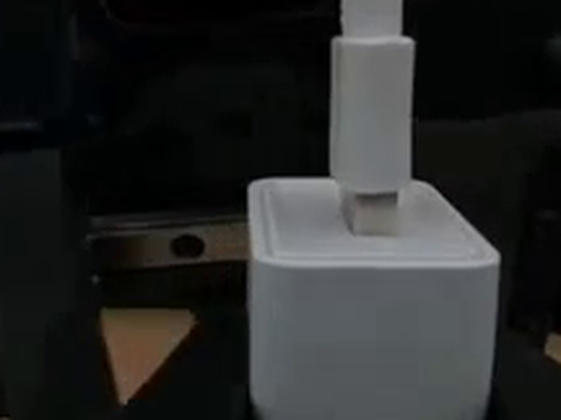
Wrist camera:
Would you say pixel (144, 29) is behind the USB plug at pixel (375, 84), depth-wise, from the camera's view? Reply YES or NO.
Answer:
YES
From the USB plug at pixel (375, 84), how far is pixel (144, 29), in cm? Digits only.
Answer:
8.6
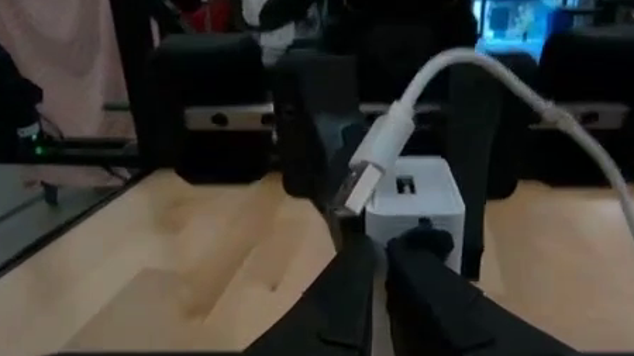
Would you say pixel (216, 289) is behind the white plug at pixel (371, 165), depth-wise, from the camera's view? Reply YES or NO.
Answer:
YES
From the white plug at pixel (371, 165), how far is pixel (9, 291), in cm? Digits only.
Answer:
37.7
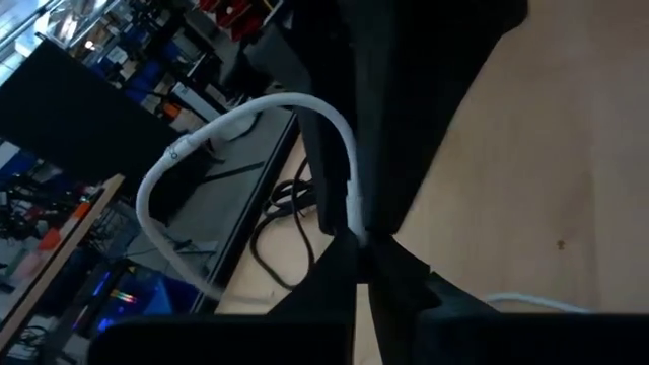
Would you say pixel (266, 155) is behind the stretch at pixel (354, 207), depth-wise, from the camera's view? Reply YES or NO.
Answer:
YES
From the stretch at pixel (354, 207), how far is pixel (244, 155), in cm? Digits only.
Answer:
295.7
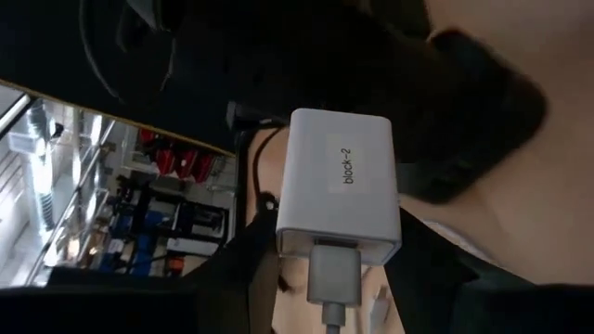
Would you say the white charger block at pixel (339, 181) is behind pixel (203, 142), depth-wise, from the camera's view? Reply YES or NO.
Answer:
NO
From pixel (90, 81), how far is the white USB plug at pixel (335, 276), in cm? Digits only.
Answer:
136.2
